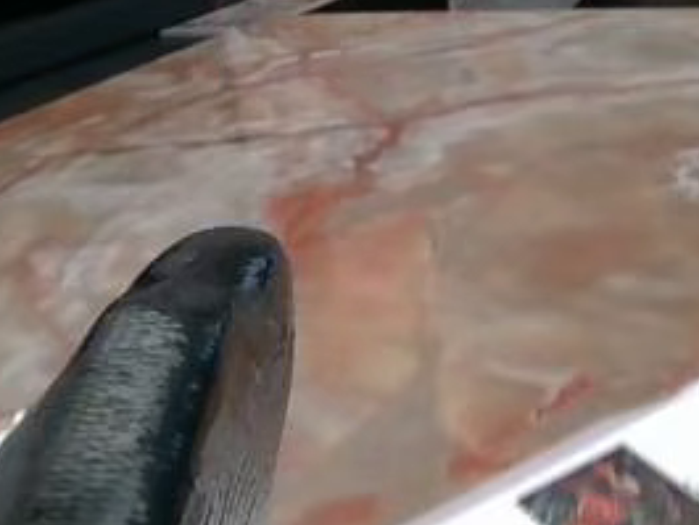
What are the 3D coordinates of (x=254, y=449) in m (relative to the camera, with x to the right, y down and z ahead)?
(-0.007, 0.014, 0.077)

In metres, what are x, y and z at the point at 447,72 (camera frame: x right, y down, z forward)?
(0.066, -0.129, 0.735)

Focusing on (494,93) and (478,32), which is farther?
(478,32)

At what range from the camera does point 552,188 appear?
503 mm

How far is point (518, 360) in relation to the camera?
36.3 centimetres

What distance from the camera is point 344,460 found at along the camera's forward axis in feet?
1.062

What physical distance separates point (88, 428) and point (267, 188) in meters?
0.509

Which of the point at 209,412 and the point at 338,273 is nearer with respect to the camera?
the point at 209,412

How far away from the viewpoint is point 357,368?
374 millimetres

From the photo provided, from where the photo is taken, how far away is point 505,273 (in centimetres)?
42.6

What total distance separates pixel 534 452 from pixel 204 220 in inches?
10.77

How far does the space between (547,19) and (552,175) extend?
0.346 metres

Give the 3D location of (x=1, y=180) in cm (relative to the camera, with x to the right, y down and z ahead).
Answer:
(-21.6, -5.0, 67.0)

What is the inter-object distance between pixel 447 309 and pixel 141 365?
1.115ft

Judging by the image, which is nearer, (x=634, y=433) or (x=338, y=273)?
(x=634, y=433)

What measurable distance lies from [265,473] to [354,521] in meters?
0.219

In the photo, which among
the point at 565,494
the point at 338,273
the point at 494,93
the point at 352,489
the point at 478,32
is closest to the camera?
the point at 565,494

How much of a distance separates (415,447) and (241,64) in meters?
0.578

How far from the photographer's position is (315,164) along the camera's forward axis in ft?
1.946

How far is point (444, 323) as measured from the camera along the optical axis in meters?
0.395

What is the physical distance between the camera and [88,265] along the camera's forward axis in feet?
1.682

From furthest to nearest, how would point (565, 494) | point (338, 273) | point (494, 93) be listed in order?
point (494, 93)
point (338, 273)
point (565, 494)

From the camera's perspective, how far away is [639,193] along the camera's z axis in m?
0.483
